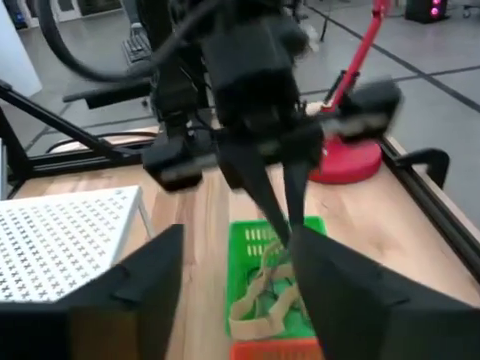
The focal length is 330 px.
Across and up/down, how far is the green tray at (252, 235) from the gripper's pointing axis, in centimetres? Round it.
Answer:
To line the gripper up with the green tray at (252, 235) in its own frame, it should move 5 centimeters to the right and 16 centimeters down.
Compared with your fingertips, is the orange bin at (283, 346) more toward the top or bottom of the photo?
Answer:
The orange bin at (283, 346) is closer to the bottom edge than the fingertips.
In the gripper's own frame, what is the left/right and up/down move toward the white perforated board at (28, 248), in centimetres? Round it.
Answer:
The in-plane displacement from the gripper axis to the white perforated board at (28, 248) amounts to 19 centimeters to the left and 12 centimeters down.
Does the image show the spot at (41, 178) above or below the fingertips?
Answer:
In the image, the spot at (41, 178) is above the fingertips.
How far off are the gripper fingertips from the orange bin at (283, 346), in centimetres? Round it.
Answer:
22 centimeters in a straight line.
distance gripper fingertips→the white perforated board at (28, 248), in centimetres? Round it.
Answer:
Around 29 centimeters to the white perforated board at (28, 248).
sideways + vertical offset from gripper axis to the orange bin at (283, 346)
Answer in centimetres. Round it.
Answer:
To line the gripper up with the orange bin at (283, 346) in its own frame, it should move 6 centimeters to the right and 18 centimeters down.
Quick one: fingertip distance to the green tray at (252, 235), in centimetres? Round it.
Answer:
That's about 32 centimeters.
